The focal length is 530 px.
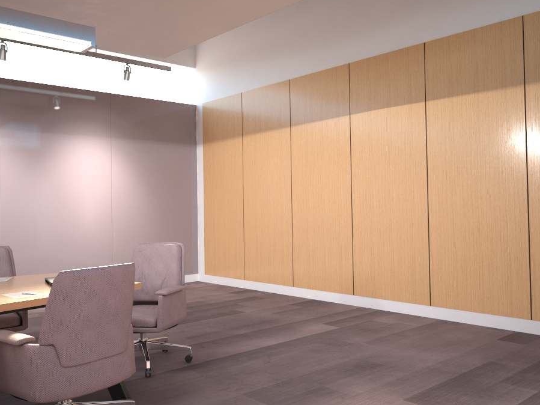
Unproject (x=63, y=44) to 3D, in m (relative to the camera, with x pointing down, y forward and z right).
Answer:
(-1.10, 3.73, -1.43)

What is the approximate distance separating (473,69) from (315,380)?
11.7 feet

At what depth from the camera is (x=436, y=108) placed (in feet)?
18.8

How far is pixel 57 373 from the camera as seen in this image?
2601 mm

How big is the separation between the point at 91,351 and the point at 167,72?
7.27m

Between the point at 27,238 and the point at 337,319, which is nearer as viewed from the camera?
the point at 337,319

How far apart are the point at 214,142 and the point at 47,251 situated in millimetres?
3047

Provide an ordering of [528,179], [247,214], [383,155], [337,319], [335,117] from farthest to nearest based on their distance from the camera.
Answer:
[247,214], [335,117], [383,155], [337,319], [528,179]

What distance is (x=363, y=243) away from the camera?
21.4ft

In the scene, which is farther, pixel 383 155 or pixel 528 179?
pixel 383 155

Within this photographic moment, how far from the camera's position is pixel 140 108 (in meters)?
8.56

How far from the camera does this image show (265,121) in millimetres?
7861

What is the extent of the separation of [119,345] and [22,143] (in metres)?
5.44

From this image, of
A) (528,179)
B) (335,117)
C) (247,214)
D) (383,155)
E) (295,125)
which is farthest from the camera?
(247,214)

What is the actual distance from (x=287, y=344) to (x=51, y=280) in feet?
7.13

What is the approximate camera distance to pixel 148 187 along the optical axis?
8.62m

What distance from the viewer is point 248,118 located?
8.17 metres

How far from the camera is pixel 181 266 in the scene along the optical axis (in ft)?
14.6

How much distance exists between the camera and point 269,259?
7.82 metres

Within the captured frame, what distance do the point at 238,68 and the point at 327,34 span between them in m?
1.90

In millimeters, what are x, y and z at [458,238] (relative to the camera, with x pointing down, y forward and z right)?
(381, 5551, 1981)

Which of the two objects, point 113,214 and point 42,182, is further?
point 113,214

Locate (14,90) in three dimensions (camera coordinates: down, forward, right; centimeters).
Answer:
(-152, 732, -348)
